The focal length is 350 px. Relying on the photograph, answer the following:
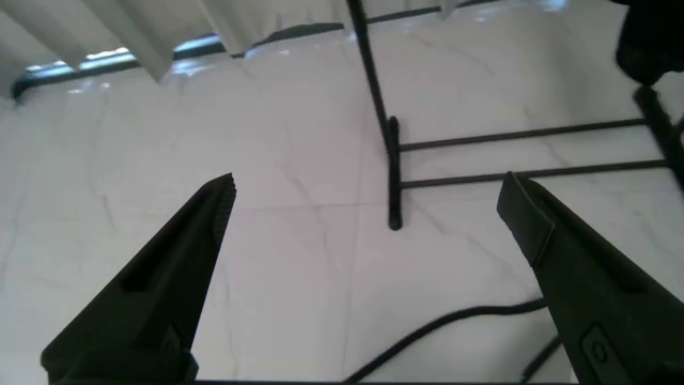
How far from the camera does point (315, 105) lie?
4.425ft

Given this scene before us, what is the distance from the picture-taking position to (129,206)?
1.320m

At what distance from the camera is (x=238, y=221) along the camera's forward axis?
114.9 cm

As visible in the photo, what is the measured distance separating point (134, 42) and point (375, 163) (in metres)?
1.202

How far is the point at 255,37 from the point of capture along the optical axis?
1.621 meters

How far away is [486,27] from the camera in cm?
133.8

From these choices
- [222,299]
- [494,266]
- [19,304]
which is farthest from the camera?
[19,304]

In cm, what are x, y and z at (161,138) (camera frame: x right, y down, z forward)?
(-76.7, -24.3, 147.8)

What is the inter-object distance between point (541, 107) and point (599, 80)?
0.648 ft

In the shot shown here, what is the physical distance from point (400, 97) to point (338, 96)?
0.791 feet

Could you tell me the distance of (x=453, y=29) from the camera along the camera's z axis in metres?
1.378

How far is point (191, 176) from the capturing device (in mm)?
1315

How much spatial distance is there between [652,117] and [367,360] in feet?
3.303

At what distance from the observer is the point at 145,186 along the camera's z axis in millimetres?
1354

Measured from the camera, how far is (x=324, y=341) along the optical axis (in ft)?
2.933

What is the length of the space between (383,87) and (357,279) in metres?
0.737

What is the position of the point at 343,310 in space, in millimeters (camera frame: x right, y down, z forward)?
(6, 306, 922)

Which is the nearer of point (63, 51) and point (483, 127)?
point (483, 127)

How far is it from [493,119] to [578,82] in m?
0.291

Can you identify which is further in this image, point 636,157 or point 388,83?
point 388,83

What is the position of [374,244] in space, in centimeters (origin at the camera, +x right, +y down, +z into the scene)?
(9.5, 14.0, 99.4)

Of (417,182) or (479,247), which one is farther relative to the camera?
(417,182)

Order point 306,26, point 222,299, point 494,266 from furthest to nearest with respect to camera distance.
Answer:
point 306,26 > point 222,299 > point 494,266
